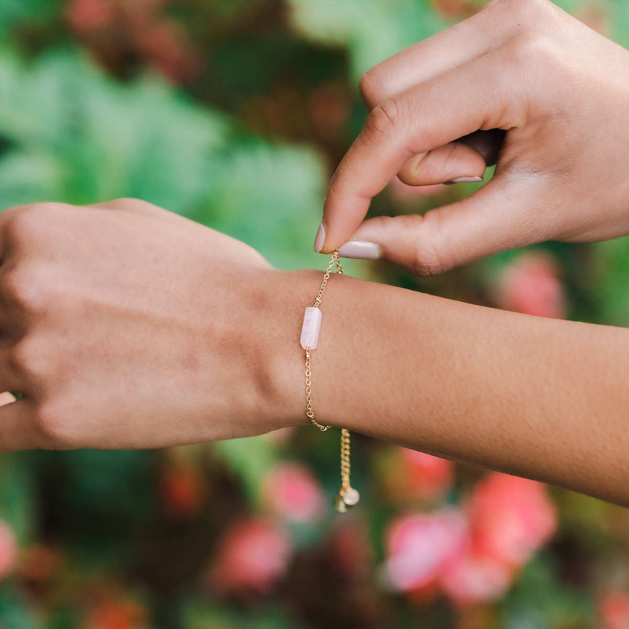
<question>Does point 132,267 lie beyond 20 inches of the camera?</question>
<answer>No.</answer>
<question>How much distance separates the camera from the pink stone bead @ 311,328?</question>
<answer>Estimated at 29.1 centimetres.</answer>
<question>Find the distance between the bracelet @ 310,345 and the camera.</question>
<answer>It's about 29.2 centimetres away.</answer>
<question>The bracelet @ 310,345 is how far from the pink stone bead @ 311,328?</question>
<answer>Looks like 0.6 centimetres.</answer>
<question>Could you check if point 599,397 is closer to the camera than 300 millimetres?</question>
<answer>Yes.</answer>
